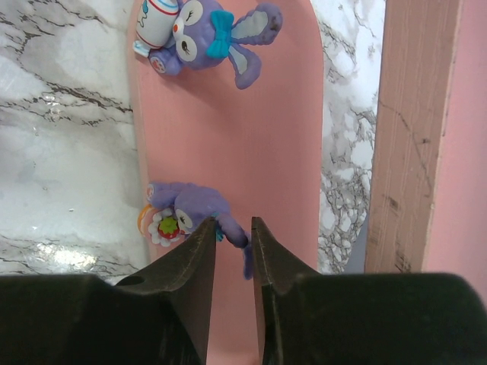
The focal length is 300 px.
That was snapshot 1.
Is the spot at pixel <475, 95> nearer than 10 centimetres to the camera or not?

Yes

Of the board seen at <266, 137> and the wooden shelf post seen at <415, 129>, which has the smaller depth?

wooden shelf post

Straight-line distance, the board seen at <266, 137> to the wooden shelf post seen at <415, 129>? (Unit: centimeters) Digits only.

18.9

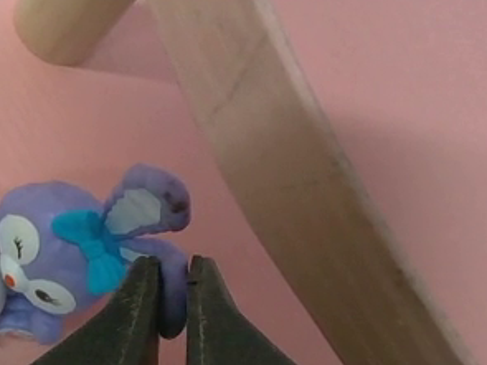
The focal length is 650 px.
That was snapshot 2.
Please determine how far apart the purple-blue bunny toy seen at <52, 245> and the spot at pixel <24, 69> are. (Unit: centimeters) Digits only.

8.4

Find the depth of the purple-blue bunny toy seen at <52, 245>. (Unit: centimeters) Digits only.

15.6

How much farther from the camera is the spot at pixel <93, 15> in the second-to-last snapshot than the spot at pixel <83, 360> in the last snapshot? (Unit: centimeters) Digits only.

9.6

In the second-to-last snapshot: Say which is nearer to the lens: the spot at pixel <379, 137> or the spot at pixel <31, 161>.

spot at pixel <379, 137>

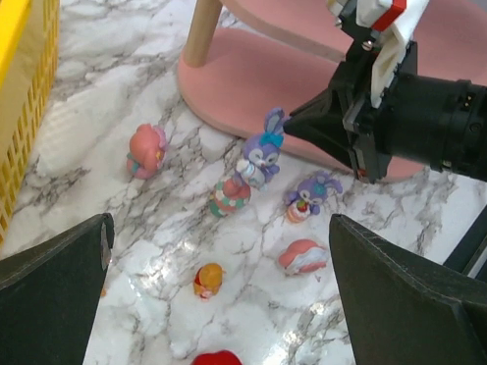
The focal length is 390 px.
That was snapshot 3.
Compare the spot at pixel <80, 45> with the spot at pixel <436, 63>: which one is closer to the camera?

spot at pixel <436, 63>

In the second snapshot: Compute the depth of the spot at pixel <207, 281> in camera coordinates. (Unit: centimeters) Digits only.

12.7

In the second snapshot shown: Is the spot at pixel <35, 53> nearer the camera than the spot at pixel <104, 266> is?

No

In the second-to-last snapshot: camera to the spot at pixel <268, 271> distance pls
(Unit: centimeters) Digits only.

24.7

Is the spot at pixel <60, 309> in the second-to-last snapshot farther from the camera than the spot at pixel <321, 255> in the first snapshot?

No

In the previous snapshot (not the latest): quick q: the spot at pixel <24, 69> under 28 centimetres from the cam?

Yes

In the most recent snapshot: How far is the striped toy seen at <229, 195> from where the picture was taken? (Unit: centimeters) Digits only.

42.0

